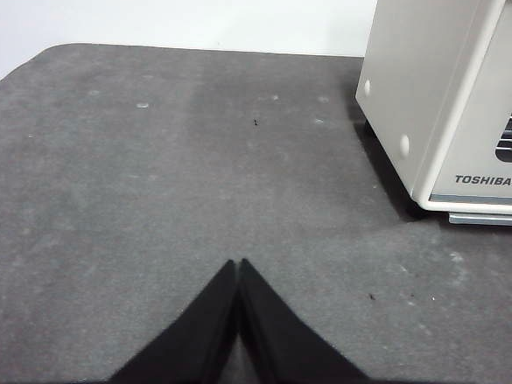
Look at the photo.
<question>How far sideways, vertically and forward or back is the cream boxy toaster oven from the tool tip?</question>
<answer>That's 13.5 centimetres right, 2.9 centimetres up and 17.5 centimetres forward.</answer>
